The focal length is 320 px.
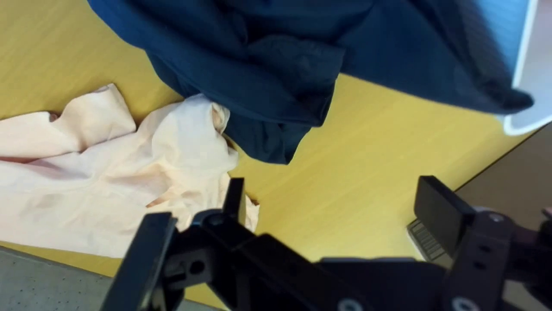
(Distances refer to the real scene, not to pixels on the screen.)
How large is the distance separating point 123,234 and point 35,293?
0.14 m

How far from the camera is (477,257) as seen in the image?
0.09 metres

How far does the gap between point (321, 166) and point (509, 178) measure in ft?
1.18

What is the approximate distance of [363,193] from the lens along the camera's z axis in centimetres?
55.1

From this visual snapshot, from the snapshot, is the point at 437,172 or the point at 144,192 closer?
the point at 144,192

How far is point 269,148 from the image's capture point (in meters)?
0.39

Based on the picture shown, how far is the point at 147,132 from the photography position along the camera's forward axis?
34.9cm

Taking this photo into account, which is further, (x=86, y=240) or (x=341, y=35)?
(x=86, y=240)

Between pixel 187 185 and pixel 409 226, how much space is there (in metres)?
0.49

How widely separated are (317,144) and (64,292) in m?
0.43

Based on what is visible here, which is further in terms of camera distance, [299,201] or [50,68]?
[299,201]

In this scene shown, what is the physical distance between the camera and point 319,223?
0.58m

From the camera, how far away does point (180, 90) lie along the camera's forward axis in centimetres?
32.9

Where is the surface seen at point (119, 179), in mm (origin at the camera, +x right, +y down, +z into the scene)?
(-177, 26, 357)

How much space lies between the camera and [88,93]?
306 mm

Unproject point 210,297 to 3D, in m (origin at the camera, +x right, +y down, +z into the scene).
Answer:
(-0.138, 0.299, 0.668)

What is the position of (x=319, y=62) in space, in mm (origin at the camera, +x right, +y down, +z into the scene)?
(41, -88, 298)

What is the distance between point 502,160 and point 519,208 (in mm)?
92

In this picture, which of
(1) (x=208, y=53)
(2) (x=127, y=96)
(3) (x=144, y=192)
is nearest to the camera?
(1) (x=208, y=53)

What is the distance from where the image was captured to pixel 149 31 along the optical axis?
0.24m

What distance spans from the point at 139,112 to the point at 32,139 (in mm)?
108

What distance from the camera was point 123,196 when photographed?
1.247 feet

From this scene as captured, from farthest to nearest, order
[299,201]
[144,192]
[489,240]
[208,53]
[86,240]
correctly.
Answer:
[299,201] > [86,240] > [144,192] > [208,53] > [489,240]
